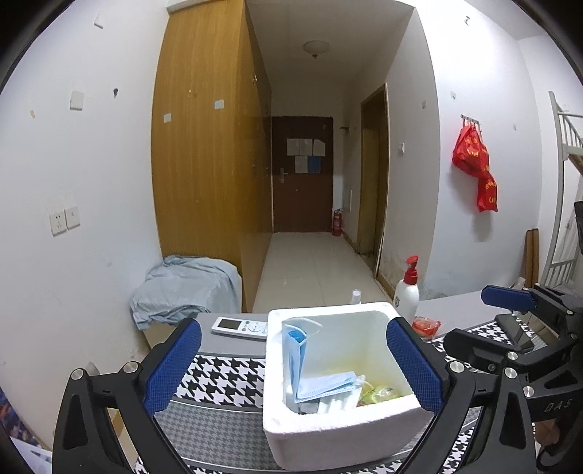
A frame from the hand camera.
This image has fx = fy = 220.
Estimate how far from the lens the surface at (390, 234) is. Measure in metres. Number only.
1.96
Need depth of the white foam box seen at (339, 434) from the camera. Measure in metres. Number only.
0.14
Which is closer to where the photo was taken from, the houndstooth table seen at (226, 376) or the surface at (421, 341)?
surface at (421, 341)
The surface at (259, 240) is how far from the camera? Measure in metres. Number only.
2.37
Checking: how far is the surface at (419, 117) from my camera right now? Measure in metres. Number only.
1.22
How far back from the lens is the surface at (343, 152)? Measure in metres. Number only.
3.48
